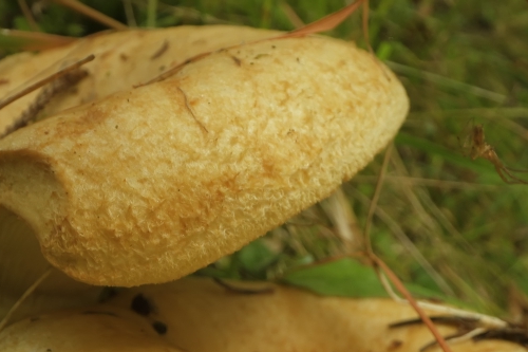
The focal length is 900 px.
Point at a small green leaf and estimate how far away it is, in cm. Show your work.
Position in the image: (344, 279)
Opposite edges: (281, 277), (437, 292)
Size in the image = √((437 - 281)² + (292 - 277)²) = 157 px
Real size ≈ 3.6 cm
Depth = focal length · real size / size in the image = 900 · 3.6 / 157 = 20.6 cm
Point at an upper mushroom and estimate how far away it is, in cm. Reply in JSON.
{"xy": [174, 164], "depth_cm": 13.9}
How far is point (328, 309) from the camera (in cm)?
20.1
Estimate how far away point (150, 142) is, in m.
0.139
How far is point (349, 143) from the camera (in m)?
0.151
